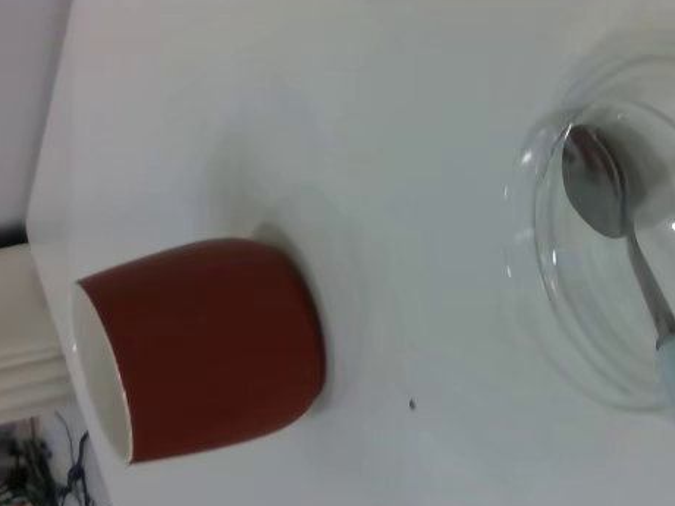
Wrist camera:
The real-world width of the red cup is close to 11 centimeters.
Measured from the camera, the red cup is 35 centimeters away.
